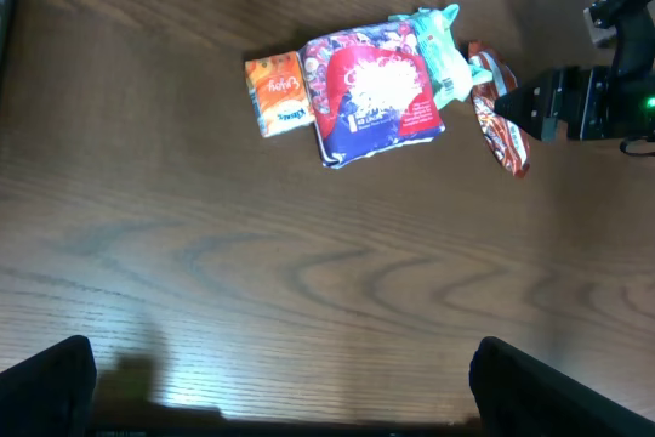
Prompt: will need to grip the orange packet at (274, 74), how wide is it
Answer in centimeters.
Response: 5.4 centimeters

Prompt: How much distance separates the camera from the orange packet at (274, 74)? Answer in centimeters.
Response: 38.5 centimeters

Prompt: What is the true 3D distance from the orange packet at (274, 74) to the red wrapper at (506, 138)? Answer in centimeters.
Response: 30.2 centimeters

